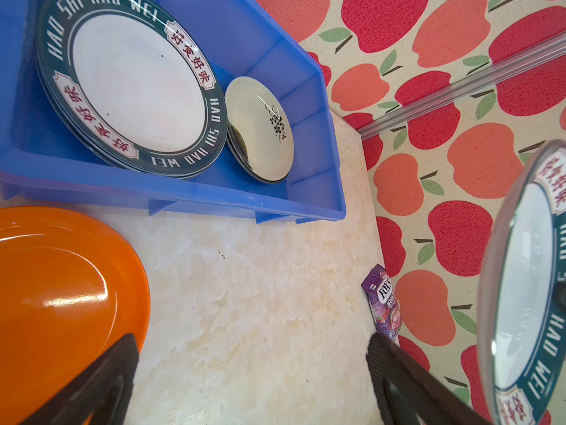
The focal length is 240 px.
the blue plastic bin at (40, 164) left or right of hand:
left
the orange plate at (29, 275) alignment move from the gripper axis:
left: 158 mm, down: 28 mm
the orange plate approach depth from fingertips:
71 mm
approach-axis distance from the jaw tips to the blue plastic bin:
51 mm
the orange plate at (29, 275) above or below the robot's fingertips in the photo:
above
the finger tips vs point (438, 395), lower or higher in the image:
higher
